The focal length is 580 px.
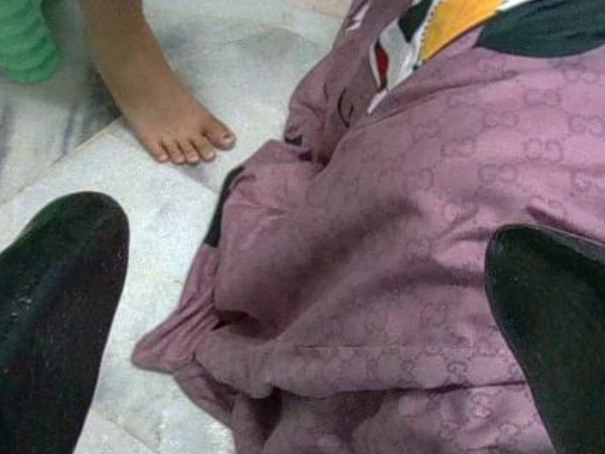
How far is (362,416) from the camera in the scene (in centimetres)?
31.3

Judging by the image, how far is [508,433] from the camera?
238 millimetres

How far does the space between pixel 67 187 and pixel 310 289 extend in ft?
1.60

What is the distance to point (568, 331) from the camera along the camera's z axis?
80 mm

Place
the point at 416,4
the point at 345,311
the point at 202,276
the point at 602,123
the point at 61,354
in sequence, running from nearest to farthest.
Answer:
the point at 61,354 < the point at 602,123 < the point at 345,311 < the point at 416,4 < the point at 202,276

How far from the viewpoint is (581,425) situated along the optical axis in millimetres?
79

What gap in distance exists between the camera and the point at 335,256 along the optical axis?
327mm

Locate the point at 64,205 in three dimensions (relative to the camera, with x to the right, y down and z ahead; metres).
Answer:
(-0.038, -0.003, 0.089)

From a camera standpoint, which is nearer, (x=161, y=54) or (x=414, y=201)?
(x=414, y=201)

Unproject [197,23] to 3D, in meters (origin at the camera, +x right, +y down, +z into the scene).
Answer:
(-0.165, -0.320, 0.873)

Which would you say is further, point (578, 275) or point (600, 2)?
point (600, 2)

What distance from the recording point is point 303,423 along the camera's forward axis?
37.1 centimetres

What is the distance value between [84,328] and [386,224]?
0.21m

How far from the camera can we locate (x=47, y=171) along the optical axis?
741mm

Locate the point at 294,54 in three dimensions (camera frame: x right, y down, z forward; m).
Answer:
(-0.012, -0.262, 0.854)

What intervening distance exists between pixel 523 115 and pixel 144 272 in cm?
52.7

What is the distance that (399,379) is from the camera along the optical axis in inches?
10.29

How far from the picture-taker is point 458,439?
23.9 cm

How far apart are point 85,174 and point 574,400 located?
743mm

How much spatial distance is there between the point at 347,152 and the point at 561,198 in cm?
13.5

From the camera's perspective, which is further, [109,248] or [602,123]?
[602,123]

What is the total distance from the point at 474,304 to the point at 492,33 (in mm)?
167

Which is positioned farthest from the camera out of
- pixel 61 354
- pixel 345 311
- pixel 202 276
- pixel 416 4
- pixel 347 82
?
pixel 202 276
